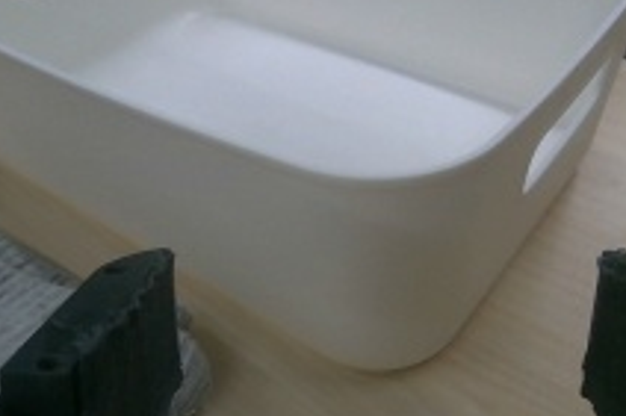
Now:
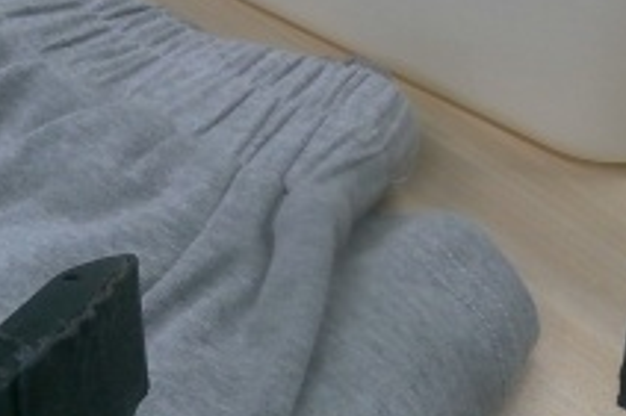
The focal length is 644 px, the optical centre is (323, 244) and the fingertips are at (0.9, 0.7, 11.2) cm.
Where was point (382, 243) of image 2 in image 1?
out of view
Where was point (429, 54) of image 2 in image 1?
[225, 282]
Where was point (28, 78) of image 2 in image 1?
out of view
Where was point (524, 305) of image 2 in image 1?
out of view
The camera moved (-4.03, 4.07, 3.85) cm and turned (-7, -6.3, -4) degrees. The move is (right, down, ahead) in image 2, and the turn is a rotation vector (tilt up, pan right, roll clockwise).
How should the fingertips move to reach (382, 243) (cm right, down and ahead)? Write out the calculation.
Same point in image 1: out of view, so can't triangulate
Depth ≈ 14.6 cm
Right of the camera = (x - centre x) * depth / focal length = (382 - 323) * 14.6 / 644 = 1.3 cm
Down from the camera = (y - centre y) * depth / focal length = (243 - 244) * 14.6 / 644 = 0.0 cm
Offset = (right, down, depth) - fingertips = (1.3, 0.0, 14.6) - (0.9, 0.7, 11.2) = (0.4, -0.7, 3.4) cm
Between the fingers? no
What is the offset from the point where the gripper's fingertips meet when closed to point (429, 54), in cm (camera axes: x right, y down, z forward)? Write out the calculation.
Same point in image 1: (225, 282)
Lens distortion: small
Corrected for the turn = (225, 282) rotated by (7, 6.3, 4) degrees = (297, 199)
Shift in y = 199 - 54 = 145 px
Pixels from centre = 199 - 244 = -45 px
Depth = (focal length * move down - pixels from centre * move ahead) / shift = (644 * 4.07 - (-45) * 3.85) / 145 = (2621.08 - (-173.25)) / 145 = 2794.33 / 145 = 19.3 cm
Right of the camera = (x - centre x) * depth / focal length = (429 - 323) * 19.3 / 644 = 3.2 cm
Down from the camera = (y - centre y) * depth / focal length = (54 - 244) * 19.3 / 644 = -5.7 cm
Offset = (right, down, depth) - fingertips = (3.2, -5.7, 19.3) - (0.9, 0.7, 11.2) = (2.3, -6.4, 8.1) cm
Between the fingers? no
